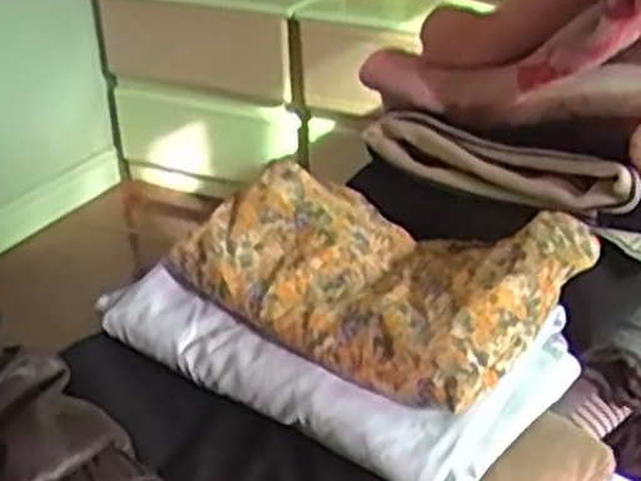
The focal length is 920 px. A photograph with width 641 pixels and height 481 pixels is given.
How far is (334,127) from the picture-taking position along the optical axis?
1.823 metres

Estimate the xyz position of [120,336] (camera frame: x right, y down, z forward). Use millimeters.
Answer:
(-128, 61, 591)

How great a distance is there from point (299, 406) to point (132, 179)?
6.089ft

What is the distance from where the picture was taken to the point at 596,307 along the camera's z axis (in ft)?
1.952

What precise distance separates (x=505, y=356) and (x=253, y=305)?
6.09 inches

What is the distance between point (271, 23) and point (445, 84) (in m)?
1.315

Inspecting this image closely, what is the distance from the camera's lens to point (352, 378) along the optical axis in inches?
20.15

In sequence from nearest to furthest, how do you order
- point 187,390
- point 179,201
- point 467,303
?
point 467,303, point 187,390, point 179,201

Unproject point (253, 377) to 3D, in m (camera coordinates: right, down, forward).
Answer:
(-0.039, 0.079, 0.533)

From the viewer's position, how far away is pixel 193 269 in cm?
59.3

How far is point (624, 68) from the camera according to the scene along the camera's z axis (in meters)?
0.604

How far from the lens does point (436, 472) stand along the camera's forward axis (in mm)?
475

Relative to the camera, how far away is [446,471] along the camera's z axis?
1.564 feet

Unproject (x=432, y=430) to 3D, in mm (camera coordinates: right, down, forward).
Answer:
(59, 100, 485)

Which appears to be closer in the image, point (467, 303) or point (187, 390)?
point (467, 303)

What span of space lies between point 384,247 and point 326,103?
4.149 ft

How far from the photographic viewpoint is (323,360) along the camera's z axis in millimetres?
522

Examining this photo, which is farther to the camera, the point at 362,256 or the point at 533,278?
the point at 362,256

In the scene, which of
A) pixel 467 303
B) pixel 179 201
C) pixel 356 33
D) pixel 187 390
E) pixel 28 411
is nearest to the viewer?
pixel 28 411

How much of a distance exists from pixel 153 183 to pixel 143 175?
0.048m

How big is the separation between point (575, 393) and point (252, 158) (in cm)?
144.9

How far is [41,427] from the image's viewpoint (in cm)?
40.1

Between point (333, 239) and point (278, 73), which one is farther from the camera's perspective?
point (278, 73)
